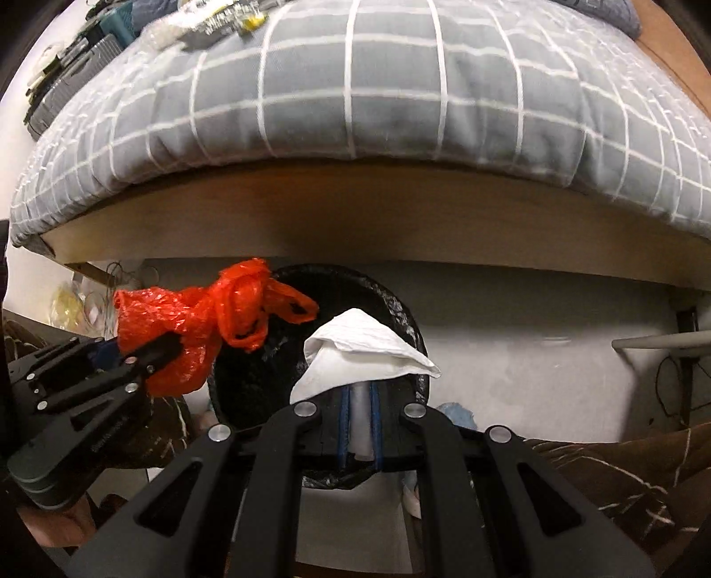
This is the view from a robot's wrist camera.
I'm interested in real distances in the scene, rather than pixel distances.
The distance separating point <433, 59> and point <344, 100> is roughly five centimetres.
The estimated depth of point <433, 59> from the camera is ten centimetres.
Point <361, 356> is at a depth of ten centimetres.
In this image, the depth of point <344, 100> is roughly twelve centimetres.
